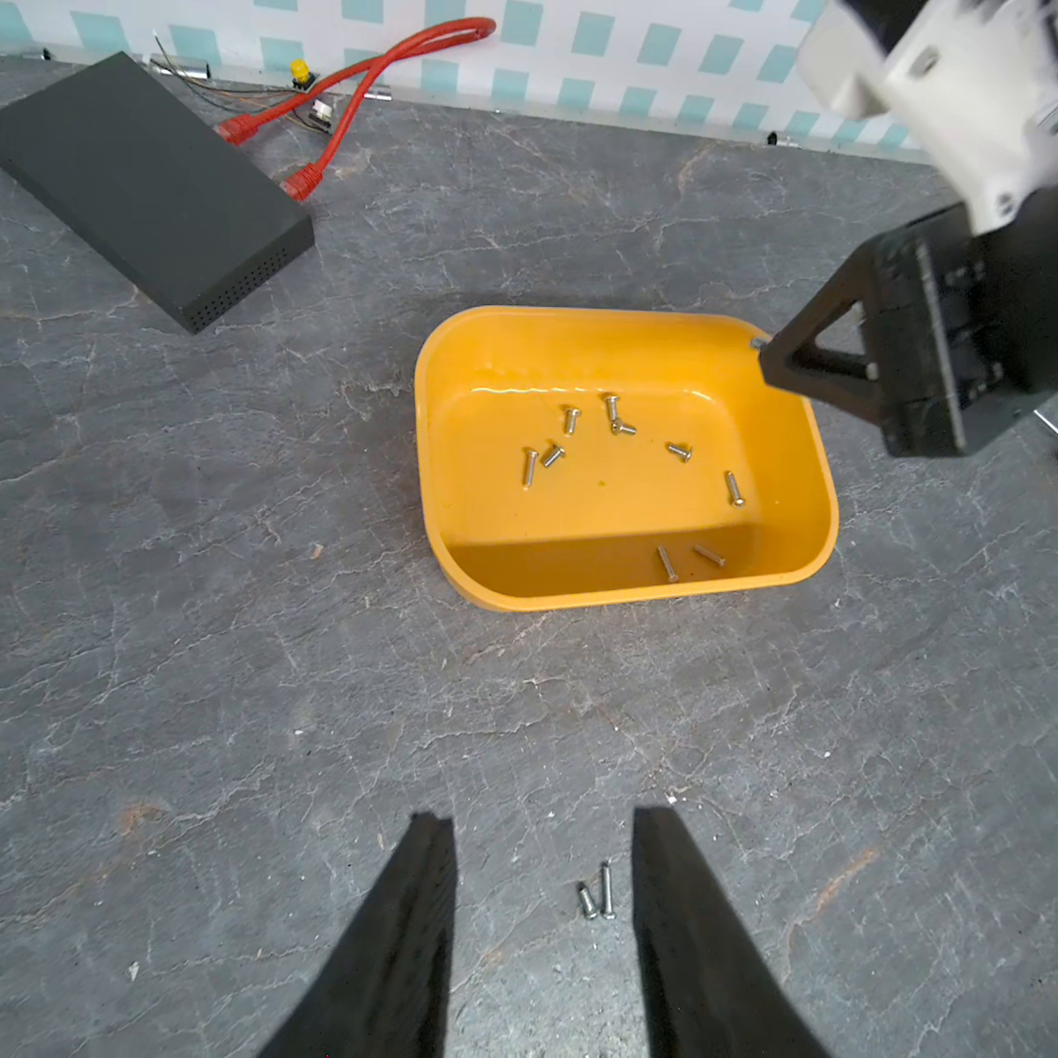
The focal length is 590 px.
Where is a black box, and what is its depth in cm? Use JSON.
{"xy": [124, 163], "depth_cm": 35.1}
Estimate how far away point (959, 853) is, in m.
0.372
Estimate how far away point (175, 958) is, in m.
0.263
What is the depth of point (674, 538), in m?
0.390
